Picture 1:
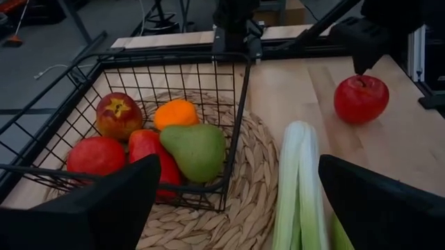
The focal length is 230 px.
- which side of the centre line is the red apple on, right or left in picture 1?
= right
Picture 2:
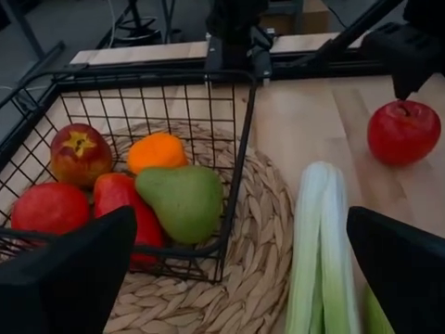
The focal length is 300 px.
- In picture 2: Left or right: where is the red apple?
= right
